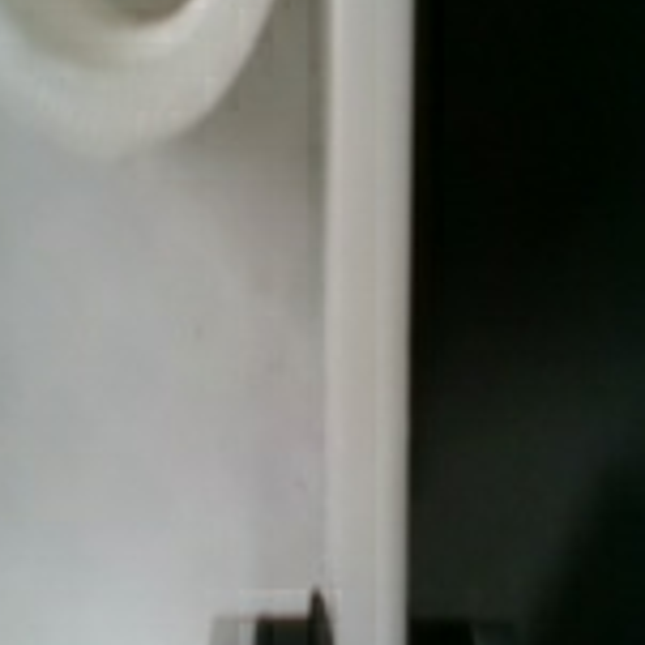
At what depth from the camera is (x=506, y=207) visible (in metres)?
0.093

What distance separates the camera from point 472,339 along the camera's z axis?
0.096 metres

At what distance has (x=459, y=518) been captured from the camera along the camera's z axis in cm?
10.0

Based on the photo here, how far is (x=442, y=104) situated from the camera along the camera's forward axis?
0.296ft

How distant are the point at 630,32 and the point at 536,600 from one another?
48 mm

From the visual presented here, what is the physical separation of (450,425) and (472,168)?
2.1 cm

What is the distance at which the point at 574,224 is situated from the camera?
0.309 feet

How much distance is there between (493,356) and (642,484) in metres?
0.026

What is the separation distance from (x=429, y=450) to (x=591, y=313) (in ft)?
0.083

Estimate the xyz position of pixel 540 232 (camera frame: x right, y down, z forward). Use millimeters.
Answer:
(30, -7, 94)

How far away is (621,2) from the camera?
90mm

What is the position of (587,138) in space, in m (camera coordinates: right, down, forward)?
(0.036, -0.014, 0.093)

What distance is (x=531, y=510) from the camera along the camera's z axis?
100 millimetres

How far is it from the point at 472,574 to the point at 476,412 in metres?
0.014

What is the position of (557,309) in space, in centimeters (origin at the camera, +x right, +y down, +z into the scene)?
(3.3, -0.1, 9.6)

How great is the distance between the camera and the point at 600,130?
93mm

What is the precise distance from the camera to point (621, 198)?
0.094 metres
